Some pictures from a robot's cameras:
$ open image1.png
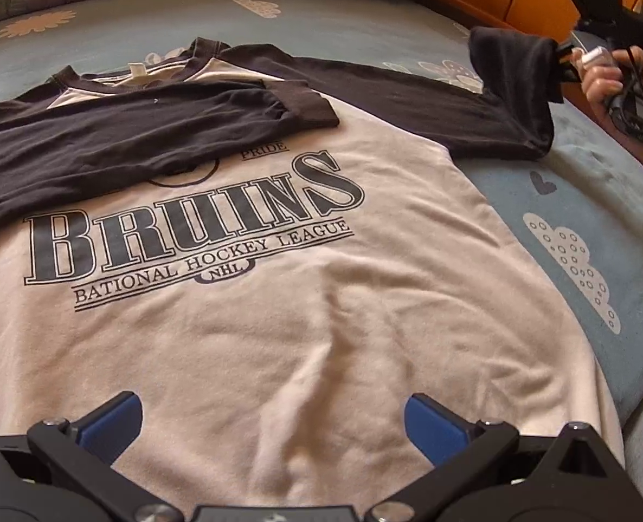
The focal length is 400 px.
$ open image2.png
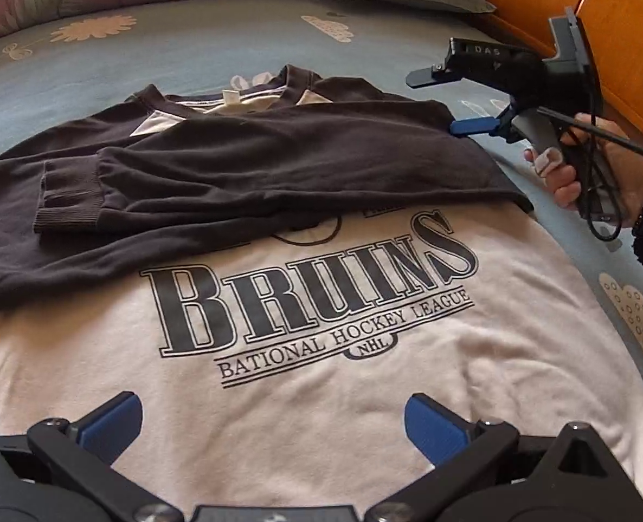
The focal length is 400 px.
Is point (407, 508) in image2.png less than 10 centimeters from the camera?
Yes
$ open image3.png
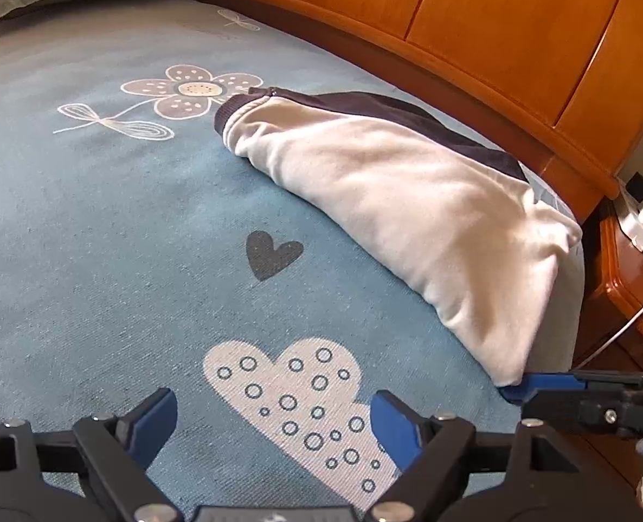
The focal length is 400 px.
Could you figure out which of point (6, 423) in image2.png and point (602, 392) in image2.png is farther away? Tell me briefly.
Probably point (602, 392) in image2.png.
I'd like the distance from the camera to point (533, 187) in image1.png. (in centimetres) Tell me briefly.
37.3 centimeters, roughly.
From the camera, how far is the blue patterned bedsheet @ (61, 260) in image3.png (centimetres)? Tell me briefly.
Estimated at 19.6 centimeters.
